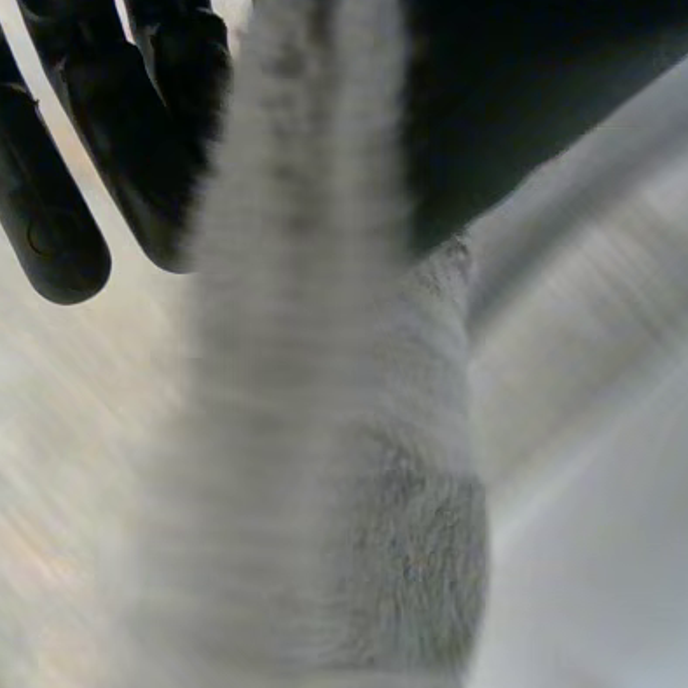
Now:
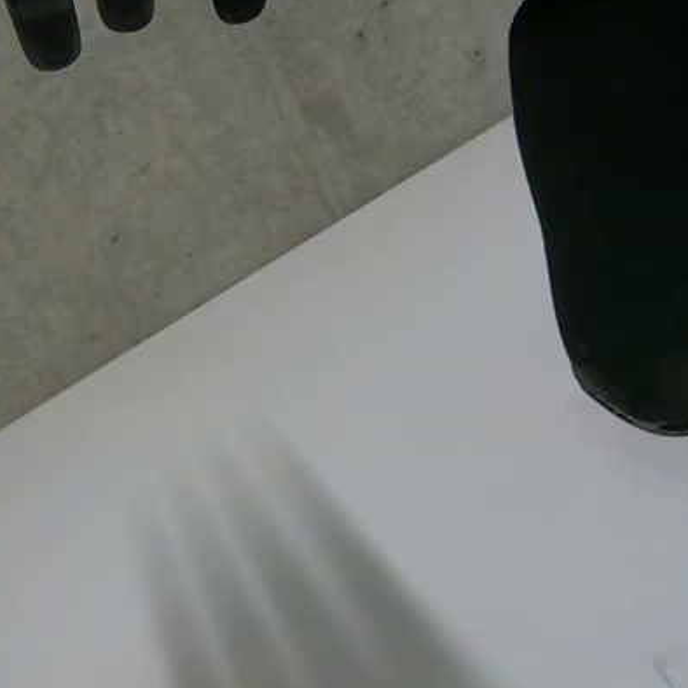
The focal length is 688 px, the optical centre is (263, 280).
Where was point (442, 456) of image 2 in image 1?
out of view
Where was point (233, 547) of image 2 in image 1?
out of view
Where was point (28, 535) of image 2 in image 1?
out of view
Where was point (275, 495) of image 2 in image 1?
out of view
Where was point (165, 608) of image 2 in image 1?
out of view
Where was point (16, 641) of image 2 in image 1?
out of view
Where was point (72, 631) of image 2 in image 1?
out of view
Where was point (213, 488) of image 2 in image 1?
out of view
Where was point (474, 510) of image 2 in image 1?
out of view
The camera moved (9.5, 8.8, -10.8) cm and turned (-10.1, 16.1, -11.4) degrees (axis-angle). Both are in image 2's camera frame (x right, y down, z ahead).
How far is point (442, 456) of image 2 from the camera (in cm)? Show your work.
In image 1: out of view, so can't triangulate
Depth ≈ 32.1 cm
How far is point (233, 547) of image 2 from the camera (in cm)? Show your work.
In image 1: out of view, so can't triangulate
Depth ≈ 33.5 cm
